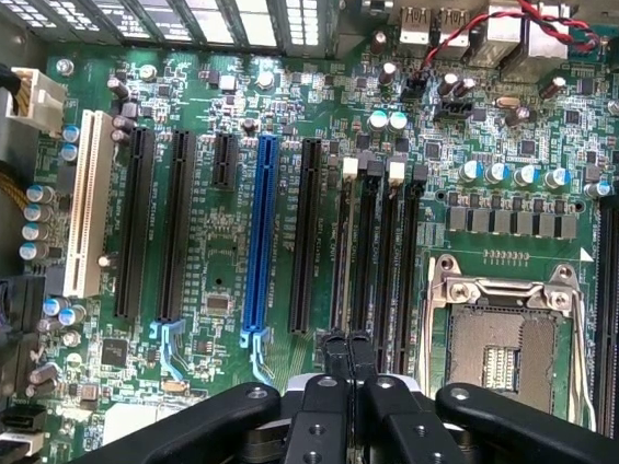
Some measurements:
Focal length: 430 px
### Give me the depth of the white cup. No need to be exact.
There isn't a white cup in this view.

### Is it point <413, 347> or point <188, 444> that's farther from the camera?
point <413, 347>

### Let me know the depth of point <13, 151>. No need to be exact.
204 millimeters

### Looking at this photo, what's the depth of the open processor socket? No need to be exact.
200 millimeters

